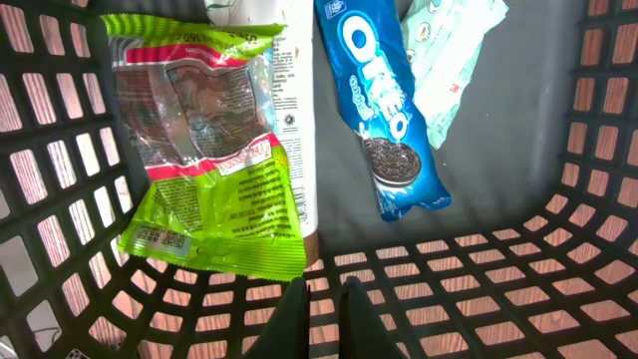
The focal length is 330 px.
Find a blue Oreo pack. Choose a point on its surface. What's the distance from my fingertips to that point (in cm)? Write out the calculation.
Where the fingertips would meet: at (316, 295), depth ~ 9.5 cm
Blue Oreo pack: at (382, 115), depth ~ 22.1 cm
Forward = object depth - fingertip depth = 22.1 - 9.5 = 12.6 cm
Right of the fingertips ~ 4.3 cm
Down from the fingertips ~ -7.9 cm
Straight-line distance = sqrt(forward**2 + right**2 + down**2) = sqrt(12.6**2 + 4.3**2 + (-7.9)**2) = 15.5 cm
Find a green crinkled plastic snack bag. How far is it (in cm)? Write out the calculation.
Pixel: (215, 220)
Edges: (195, 24), (213, 269)
Size in the image = sqrt((213 - 195)**2 + (269 - 24)**2) = 246 px
Real size ~ 14.7 cm
Depth = focal length * real size / size in the image = 330 * 14.7 / 246 = 19.7 cm
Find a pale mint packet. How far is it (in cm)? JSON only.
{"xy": [446, 25], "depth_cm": 21.6}
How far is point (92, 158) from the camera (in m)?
0.20
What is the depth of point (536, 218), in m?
0.29
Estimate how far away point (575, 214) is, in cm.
26.7
